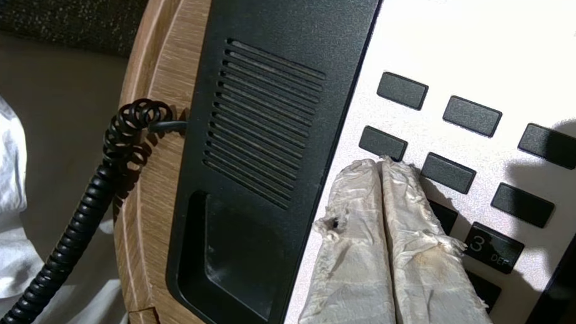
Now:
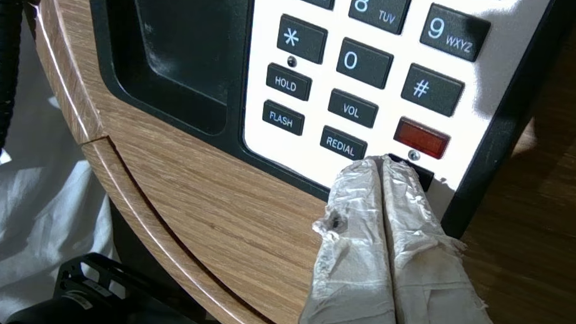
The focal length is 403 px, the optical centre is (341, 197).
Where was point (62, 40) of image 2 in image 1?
[136, 225]
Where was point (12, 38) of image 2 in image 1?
[94, 222]
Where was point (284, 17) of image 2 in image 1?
hidden
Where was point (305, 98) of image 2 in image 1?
out of view
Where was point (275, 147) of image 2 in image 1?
out of view
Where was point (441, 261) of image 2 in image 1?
on the gripper
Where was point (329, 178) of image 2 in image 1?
out of view
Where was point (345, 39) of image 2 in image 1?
hidden
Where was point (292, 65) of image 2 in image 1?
hidden
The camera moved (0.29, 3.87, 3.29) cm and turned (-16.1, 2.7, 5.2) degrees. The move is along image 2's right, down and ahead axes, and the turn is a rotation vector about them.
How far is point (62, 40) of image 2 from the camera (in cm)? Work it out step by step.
In image 1: (136, 225)
Lens distortion: small
Corrected for the turn = (136, 225) rotated by (16.1, -2.7, -5.2) degrees = (107, 130)
Parallax in y = 130 − 40 = 90 px
Pixels from centre = 130 − 197 = -67 px
Depth = (focal length × move down − pixels from centre × move ahead) ÷ parallax = (403 × 3.87 − (-67) × 3.29) ÷ 90 = (1559.61 − (-220.43)) ÷ 90 = 1780.04 ÷ 90 = 19.8 cm
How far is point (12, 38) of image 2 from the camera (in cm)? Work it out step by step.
In image 1: (94, 222)
Lens distortion: small
Corrected for the turn = (94, 222) rotated by (16.1, -2.7, -5.2) degrees = (61, 131)
Parallax in y = 131 − 38 = 93 px
Pixels from centre = 131 − 197 = -66 px
Depth = (focal length × move down − pixels from centre × move ahead) ÷ parallax = (403 × 3.87 − (-66) × 3.29) ÷ 93 = (1559.61 − (-217.14)) ÷ 93 = 1776.75 ÷ 93 = 19.1 cm
